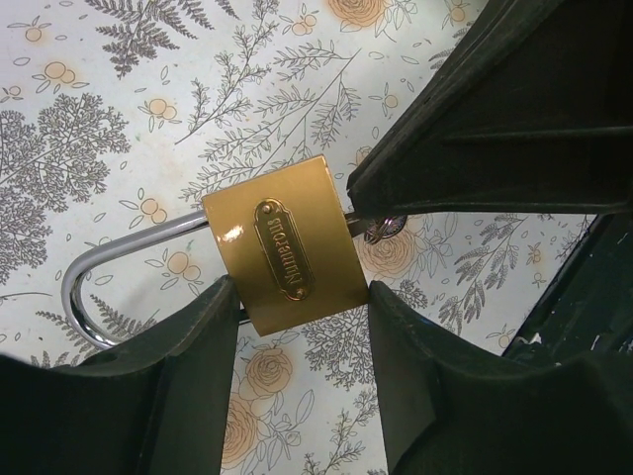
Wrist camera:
Input: Of point 289,25 and point 308,168, which sits deeper in the scene? Reply in plain English.
Output: Point 289,25 is more distant.
Input: how much further is point 550,272 than point 181,214 from the cam
Reply in plain English.
Output: Roughly 0.043 metres.
Input: Depth reading at point 62,334? Reply in plain English.
Output: 0.209 metres, roughly.
